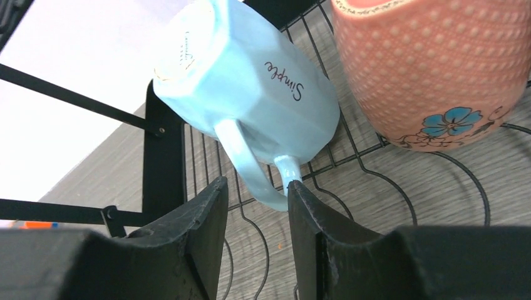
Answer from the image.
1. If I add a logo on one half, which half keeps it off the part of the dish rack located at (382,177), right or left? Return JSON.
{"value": "left"}
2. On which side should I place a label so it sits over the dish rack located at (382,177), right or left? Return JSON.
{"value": "right"}
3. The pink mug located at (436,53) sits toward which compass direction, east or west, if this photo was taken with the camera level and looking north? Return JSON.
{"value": "east"}
